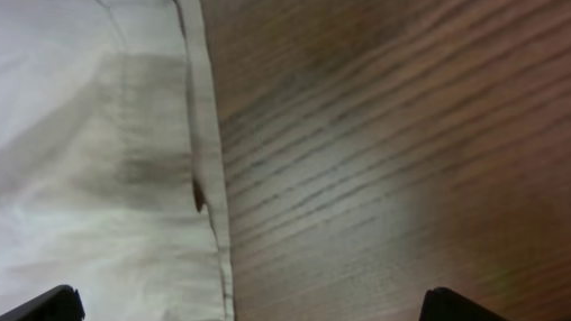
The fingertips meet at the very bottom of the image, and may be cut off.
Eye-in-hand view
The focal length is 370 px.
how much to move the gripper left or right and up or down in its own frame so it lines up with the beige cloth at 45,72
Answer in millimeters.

left: 91, up: 45

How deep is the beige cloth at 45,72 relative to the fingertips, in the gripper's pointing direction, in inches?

3.6

